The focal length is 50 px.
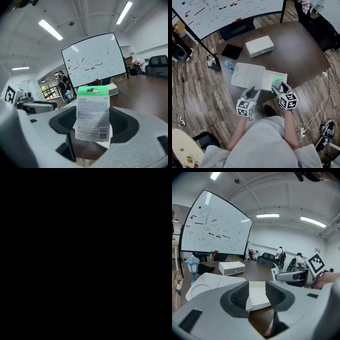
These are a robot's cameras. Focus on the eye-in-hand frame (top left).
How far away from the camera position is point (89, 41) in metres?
0.803

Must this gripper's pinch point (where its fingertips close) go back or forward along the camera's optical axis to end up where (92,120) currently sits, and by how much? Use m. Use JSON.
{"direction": "back", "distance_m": 0.023}

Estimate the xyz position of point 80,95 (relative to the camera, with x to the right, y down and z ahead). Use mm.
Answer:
(-7, 24, 103)

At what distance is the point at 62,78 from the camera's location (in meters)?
2.033

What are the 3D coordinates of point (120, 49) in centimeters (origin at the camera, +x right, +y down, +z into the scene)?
(70.0, -70.1, 68.7)

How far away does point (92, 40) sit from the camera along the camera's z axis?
0.785 meters

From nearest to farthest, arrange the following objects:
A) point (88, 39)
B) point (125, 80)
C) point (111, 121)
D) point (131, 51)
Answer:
point (111, 121) < point (125, 80) < point (88, 39) < point (131, 51)

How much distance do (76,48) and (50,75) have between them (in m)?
4.954

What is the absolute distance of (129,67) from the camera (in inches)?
120.75

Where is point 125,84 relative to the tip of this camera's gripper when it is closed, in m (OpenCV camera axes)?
(0.526, -0.040, 0.409)

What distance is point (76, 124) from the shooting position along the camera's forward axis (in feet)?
0.291

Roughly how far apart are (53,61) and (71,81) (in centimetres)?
326.0

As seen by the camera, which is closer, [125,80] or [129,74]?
[125,80]

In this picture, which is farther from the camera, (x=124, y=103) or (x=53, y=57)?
(x=53, y=57)

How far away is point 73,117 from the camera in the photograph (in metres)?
0.085

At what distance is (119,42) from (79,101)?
406.2 centimetres

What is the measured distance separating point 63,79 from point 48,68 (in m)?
2.564

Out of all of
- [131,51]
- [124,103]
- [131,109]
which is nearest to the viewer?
[131,109]

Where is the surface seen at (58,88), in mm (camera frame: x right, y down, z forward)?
(-1991, 343, 3697)

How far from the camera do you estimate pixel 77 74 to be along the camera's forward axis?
1.034 metres

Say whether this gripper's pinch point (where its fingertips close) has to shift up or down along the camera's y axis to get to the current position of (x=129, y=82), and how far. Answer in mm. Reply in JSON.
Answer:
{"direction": "up", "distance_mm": 72}

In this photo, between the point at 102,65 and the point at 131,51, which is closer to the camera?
the point at 102,65

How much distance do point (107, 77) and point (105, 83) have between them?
13.49 inches

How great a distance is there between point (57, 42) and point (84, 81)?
379.1cm

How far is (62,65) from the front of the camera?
3319 millimetres

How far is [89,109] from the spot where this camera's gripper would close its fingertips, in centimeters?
1.6

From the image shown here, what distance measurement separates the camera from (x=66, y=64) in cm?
103.7
